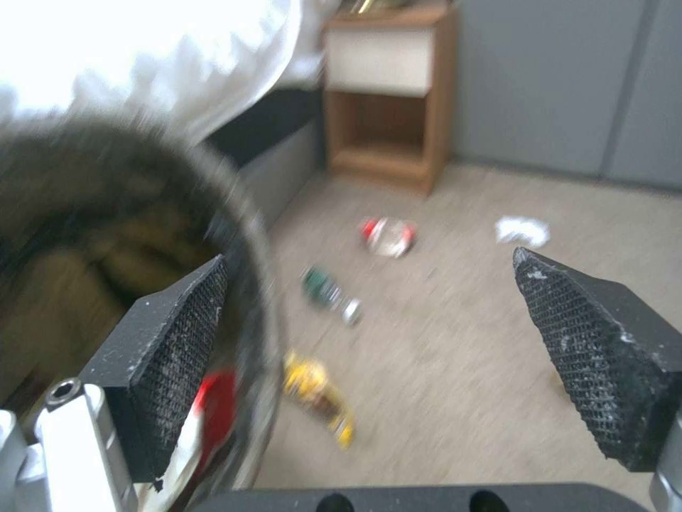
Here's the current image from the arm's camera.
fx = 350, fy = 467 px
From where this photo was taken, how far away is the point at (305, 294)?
88.7 cm
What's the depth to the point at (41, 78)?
47.5 cm
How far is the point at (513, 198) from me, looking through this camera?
119.4 cm
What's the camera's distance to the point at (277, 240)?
105.6 cm
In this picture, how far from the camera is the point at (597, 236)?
103.0 cm
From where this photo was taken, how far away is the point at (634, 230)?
103.8 cm
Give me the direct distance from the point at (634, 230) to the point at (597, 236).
12.3 cm
